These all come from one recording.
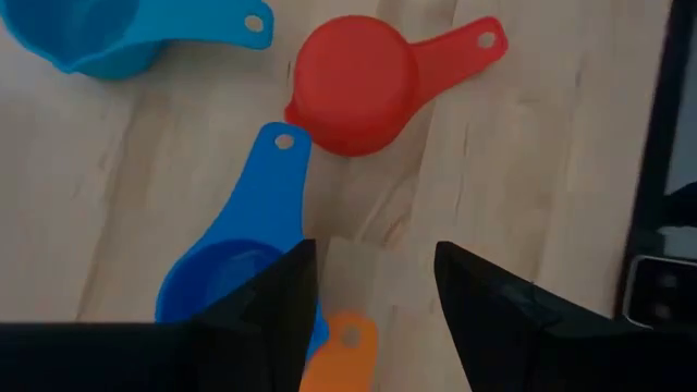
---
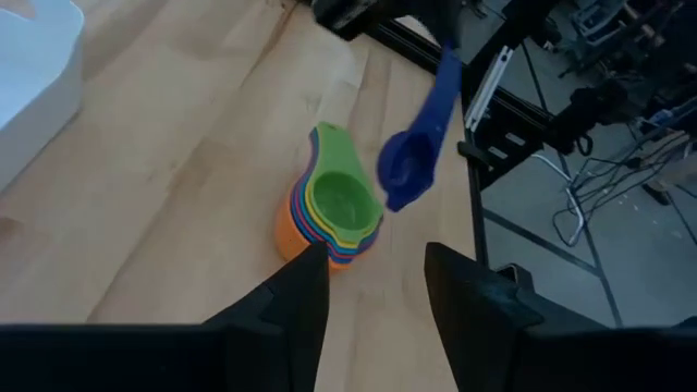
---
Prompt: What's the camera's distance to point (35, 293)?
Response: 204 millimetres

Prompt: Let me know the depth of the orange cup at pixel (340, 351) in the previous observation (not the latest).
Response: 206 millimetres

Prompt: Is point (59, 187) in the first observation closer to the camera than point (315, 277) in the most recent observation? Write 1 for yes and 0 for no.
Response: 0

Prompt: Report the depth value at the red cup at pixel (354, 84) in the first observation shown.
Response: 178 millimetres

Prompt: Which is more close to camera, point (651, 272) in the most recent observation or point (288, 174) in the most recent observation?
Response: point (288, 174) in the most recent observation

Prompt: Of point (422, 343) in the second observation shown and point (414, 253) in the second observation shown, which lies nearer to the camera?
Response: point (422, 343) in the second observation shown

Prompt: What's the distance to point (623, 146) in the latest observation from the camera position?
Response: 2772 millimetres

